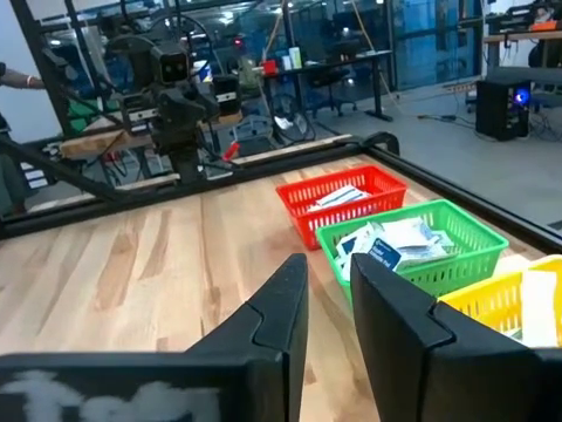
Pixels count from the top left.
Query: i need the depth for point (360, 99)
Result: 4573 millimeters
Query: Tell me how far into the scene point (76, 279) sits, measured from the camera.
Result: 522 millimeters
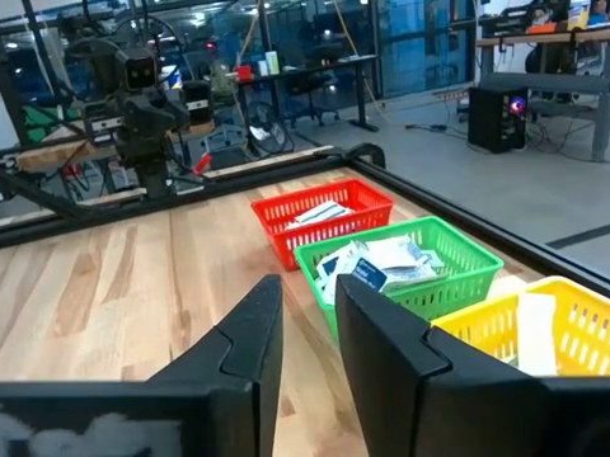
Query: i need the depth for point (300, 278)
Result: 460 millimeters
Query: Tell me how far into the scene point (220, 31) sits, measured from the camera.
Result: 3972 millimeters
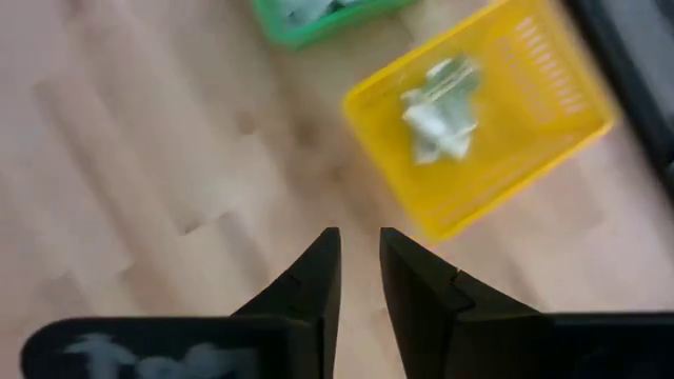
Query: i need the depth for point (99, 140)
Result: 256 millimeters
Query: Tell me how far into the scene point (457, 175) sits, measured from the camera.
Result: 274 millimeters
